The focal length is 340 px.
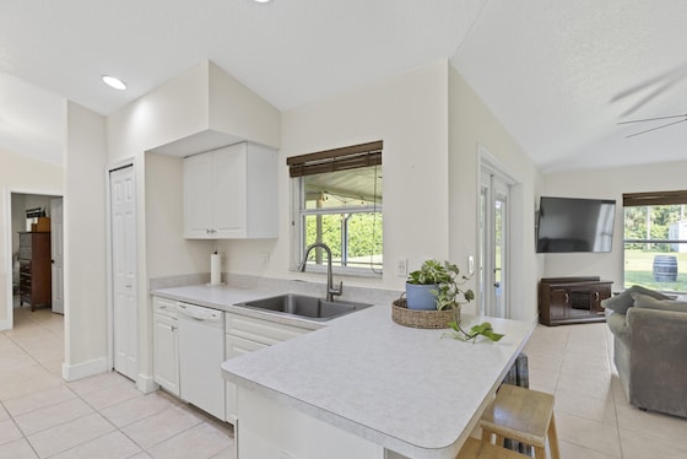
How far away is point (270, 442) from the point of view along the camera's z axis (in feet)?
3.39

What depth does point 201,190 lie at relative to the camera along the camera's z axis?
303 centimetres

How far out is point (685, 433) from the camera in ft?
7.09

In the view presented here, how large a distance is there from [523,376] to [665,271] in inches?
217

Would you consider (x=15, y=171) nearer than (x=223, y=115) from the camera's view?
No

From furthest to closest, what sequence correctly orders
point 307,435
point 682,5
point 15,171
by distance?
point 15,171, point 682,5, point 307,435

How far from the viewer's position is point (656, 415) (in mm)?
2391

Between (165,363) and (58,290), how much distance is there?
4564 millimetres

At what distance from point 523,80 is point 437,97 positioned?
0.88 m

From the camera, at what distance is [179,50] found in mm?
2346

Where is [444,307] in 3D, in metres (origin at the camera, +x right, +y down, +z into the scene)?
(0.49, 0.38, 1.60)

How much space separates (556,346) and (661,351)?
169 centimetres

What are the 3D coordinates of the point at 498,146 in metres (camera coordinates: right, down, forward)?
(1.40, -0.74, 3.01)

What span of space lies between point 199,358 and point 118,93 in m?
2.33

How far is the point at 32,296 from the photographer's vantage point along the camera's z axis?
19.7 ft

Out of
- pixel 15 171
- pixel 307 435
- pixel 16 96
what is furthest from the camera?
pixel 15 171

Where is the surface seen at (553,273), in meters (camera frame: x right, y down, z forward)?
(3.66, 0.76, 5.71)

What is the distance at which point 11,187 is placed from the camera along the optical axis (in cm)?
506

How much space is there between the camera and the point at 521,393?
1.39 m

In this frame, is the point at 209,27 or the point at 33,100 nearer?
the point at 209,27

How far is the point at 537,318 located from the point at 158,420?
5.00 m

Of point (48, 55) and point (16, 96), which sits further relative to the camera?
point (16, 96)

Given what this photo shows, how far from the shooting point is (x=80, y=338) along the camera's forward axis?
325 centimetres
